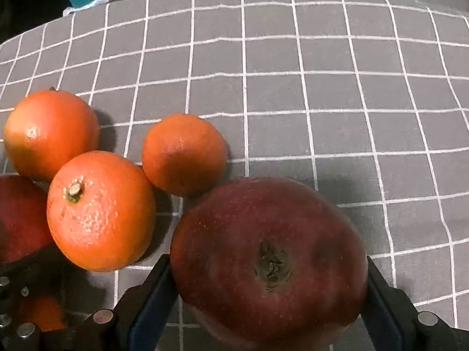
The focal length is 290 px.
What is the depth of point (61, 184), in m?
0.113
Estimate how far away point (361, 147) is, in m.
0.174
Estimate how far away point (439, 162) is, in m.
0.167
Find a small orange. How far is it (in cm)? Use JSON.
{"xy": [185, 152], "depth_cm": 13.4}
